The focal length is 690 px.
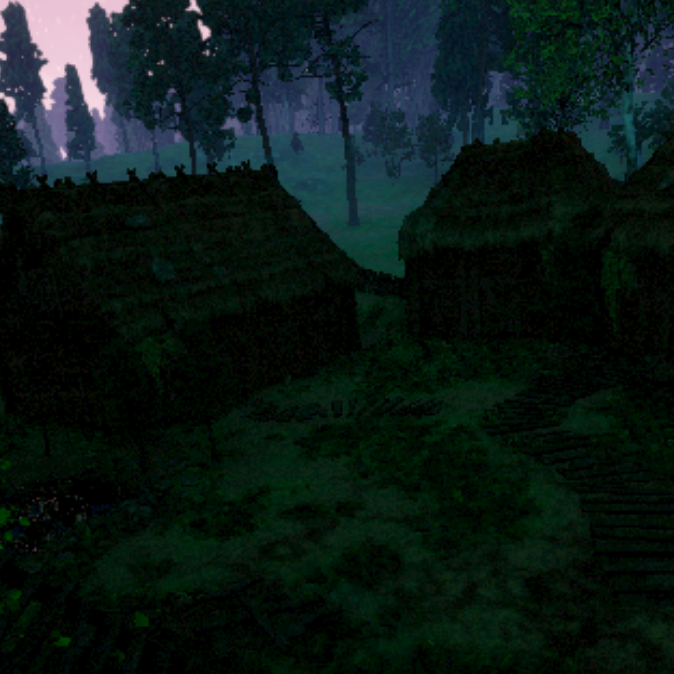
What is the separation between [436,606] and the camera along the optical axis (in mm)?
9101

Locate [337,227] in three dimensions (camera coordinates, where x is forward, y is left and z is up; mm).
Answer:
(83284, 413, 12092)

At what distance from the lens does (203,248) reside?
82.4ft

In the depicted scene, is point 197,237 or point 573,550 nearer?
point 573,550

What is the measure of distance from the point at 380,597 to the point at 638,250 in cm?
1338

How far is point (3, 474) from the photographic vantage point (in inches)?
747

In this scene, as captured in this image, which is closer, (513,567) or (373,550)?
(513,567)

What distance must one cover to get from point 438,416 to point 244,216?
13.3m

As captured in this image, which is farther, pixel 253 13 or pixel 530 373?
pixel 253 13

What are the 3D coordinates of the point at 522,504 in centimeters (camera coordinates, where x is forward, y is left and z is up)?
(1175, -308, -287)

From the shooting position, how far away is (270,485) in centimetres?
1467

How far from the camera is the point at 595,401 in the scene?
17.3 meters

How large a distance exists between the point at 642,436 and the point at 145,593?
10.3 meters

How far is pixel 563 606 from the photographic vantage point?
8821 mm

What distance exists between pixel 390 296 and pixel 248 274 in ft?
38.4

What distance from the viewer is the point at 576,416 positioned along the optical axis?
53.7 feet

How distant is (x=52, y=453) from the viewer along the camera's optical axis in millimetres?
21124

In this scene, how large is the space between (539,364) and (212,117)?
59.8 meters

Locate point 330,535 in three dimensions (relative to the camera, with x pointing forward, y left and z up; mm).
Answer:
(11381, 114, -3376)

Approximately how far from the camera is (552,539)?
35.1 feet

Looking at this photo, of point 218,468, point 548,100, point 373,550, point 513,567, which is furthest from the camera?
point 548,100

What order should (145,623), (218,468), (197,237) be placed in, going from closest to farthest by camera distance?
(145,623) → (218,468) → (197,237)

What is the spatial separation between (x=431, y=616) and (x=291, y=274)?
63.2 feet
